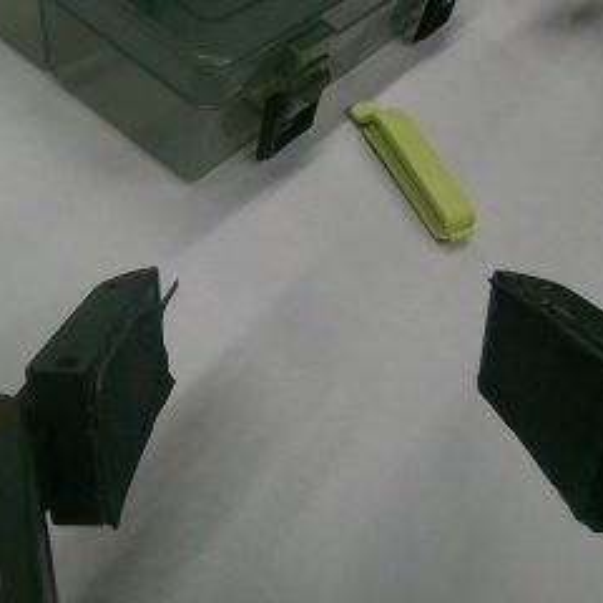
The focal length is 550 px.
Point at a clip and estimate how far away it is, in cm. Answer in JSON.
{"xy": [415, 187], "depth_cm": 18.7}
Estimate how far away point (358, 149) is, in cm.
20.0
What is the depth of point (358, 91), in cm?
21.8
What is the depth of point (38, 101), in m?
0.17
